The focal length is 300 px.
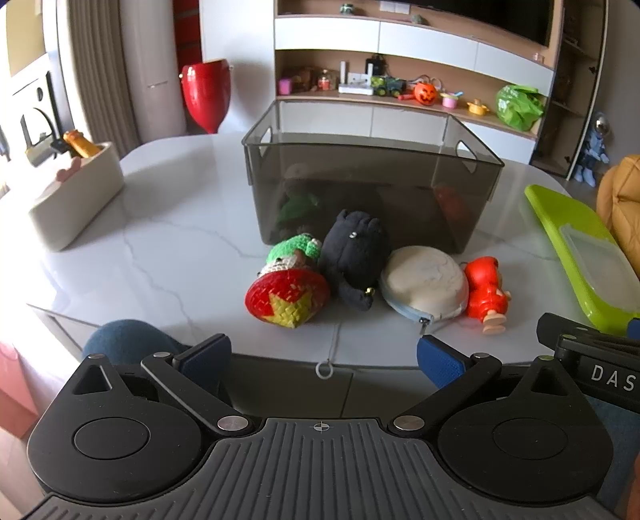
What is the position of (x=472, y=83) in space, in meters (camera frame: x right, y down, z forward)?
(1.138, -1.458, 1.725)

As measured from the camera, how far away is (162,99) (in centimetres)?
159.2

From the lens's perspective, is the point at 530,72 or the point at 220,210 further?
the point at 530,72

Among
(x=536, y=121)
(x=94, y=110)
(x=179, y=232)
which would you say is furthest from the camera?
(x=536, y=121)

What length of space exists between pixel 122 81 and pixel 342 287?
213.2 cm

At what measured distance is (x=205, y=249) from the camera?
0.388 meters

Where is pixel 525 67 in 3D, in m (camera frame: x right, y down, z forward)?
(1.394, -1.424, 1.320)

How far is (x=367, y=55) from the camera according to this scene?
177.6 cm

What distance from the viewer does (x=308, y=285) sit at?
31.2cm

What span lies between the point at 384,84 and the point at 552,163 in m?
1.601

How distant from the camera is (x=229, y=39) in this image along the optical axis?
1.426 meters

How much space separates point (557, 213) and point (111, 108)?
224.3cm

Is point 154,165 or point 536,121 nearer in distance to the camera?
point 154,165

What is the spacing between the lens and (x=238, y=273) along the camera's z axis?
0.361m

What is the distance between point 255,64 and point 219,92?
0.379 metres

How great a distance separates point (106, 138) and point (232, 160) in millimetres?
1521

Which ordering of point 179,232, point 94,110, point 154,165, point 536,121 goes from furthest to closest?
point 536,121
point 94,110
point 154,165
point 179,232

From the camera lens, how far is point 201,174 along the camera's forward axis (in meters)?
0.538

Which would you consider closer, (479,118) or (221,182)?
(221,182)

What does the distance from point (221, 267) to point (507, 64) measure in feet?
7.245

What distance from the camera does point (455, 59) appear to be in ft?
4.717

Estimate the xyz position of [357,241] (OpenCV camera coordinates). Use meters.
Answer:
(0.038, -0.036, 0.345)

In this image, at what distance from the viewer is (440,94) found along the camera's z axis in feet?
5.887
